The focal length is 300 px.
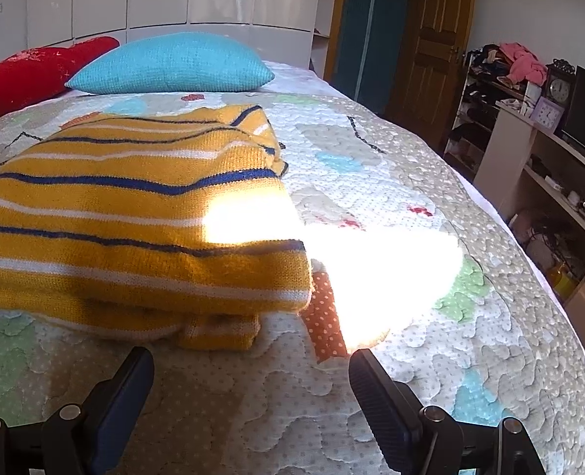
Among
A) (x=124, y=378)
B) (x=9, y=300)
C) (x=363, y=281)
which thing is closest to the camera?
(x=124, y=378)

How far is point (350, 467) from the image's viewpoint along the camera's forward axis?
0.326 ft

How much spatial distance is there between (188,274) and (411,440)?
102 mm

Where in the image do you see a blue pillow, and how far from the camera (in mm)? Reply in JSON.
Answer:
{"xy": [173, 64], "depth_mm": 495}

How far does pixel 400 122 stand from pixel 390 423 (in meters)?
2.831

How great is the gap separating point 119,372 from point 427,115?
8.604ft

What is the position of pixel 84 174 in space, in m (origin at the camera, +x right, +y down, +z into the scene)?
(-0.114, -0.039, 0.136)

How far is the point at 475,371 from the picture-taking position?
145 mm

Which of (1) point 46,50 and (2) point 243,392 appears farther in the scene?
(1) point 46,50

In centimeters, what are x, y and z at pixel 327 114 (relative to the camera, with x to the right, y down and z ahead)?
(6.1, -20.2, 46.6)

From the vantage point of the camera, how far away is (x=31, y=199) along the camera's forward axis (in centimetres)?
11.6

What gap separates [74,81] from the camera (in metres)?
0.441

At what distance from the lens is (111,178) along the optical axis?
0.138 meters

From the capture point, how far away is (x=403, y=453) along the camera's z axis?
64 millimetres

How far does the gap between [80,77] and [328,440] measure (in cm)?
70.7

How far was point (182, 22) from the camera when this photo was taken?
59.87 inches

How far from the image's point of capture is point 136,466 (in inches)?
3.25

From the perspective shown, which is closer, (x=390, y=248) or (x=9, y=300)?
(x=9, y=300)

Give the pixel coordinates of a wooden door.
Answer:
(432, 35)

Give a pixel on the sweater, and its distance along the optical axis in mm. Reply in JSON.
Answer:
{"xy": [124, 226], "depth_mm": 125}
